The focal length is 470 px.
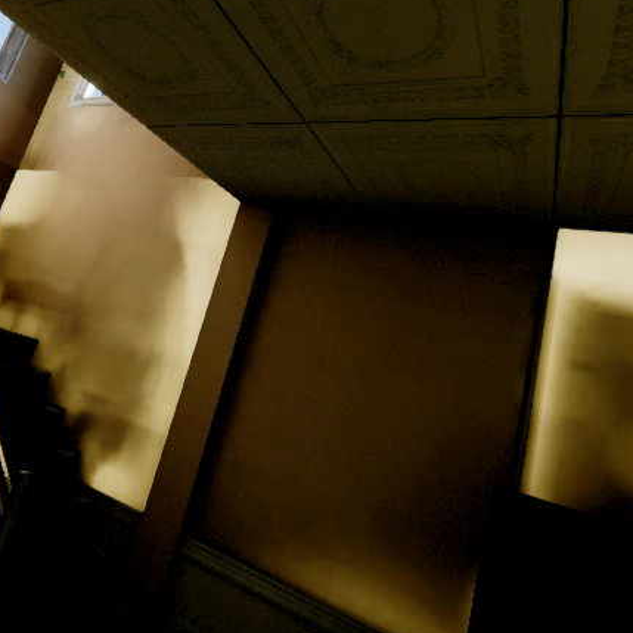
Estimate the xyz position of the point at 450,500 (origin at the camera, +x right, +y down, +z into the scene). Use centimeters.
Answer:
(64, 87, 236)

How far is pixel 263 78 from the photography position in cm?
176

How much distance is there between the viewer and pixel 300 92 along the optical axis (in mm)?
1788

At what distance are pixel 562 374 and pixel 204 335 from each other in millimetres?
2096

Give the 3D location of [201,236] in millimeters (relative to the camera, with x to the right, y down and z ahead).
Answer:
(-842, -593, 3415)

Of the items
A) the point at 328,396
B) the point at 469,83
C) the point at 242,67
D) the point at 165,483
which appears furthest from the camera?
the point at 165,483

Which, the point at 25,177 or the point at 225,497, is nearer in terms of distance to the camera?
the point at 225,497

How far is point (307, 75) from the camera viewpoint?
168 cm

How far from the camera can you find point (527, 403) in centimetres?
231

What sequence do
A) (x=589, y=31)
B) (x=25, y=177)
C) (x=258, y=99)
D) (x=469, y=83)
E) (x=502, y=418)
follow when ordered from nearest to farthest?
(x=589, y=31)
(x=469, y=83)
(x=258, y=99)
(x=502, y=418)
(x=25, y=177)

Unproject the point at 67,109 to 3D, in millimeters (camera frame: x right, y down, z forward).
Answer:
(-2493, -2073, 4545)

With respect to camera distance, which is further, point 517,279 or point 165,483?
point 165,483

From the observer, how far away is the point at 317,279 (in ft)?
9.63

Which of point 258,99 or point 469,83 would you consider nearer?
point 469,83

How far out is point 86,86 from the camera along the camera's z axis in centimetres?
455

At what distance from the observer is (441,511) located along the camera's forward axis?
2.37 m

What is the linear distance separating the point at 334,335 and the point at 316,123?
1.26m

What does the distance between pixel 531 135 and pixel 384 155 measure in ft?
2.13

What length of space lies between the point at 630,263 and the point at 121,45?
97.0 inches

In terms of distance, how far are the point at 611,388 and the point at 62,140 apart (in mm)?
4868

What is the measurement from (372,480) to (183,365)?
1457 millimetres

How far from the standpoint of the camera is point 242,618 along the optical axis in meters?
2.65

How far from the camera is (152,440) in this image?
317 cm
